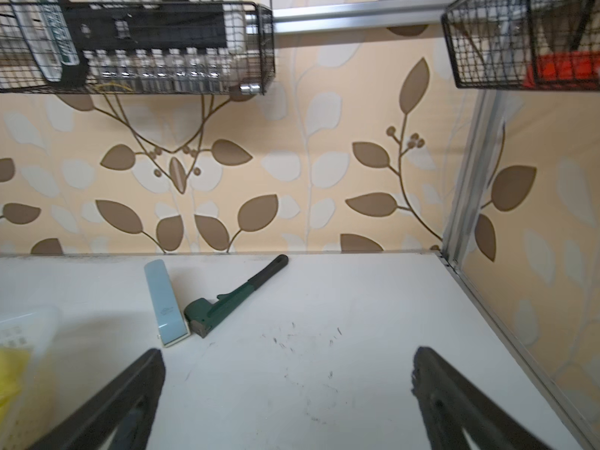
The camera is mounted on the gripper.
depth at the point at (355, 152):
20 inches
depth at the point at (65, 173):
20 inches
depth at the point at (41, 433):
11 inches
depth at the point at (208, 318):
15 inches
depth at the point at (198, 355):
14 inches
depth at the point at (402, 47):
17 inches
